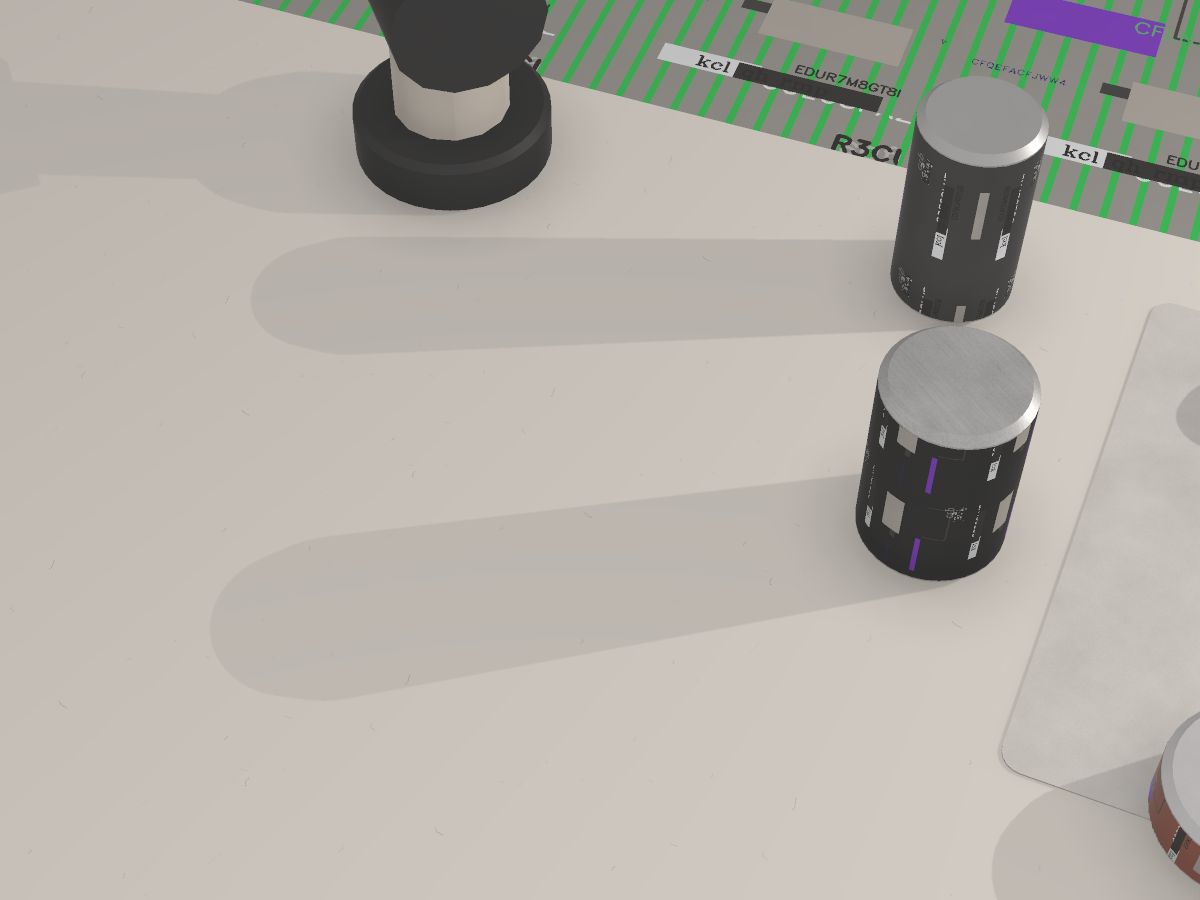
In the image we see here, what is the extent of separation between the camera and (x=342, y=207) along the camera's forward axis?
1.16 meters

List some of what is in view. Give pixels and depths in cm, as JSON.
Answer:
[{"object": "can", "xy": [967, 198], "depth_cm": 103.6}]

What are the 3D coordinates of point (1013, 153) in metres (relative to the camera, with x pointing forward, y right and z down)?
(1.018, 0.203, -0.146)

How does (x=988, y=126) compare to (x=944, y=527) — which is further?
(x=988, y=126)

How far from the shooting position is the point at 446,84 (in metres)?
1.10

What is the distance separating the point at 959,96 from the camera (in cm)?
104.3

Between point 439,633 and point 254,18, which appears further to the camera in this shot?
point 254,18

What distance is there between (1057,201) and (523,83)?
1.05 m

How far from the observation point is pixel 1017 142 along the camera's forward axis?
102.2 cm

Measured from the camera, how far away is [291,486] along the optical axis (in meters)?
1.04

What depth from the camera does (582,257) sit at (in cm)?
114.0

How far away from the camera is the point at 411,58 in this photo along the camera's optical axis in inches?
42.29

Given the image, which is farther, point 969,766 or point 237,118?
point 237,118

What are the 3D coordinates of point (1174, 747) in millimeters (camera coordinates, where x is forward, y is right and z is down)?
(906, 251, 130)

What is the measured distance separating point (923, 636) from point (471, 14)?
391mm

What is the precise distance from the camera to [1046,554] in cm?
101.5

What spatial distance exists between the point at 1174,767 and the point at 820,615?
7.11 inches

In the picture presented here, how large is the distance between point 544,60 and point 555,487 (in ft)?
4.16
